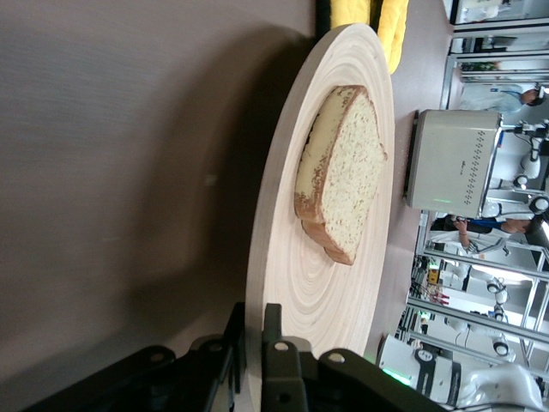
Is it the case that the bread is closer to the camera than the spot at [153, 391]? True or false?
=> false
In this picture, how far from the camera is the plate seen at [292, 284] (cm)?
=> 19.2 cm
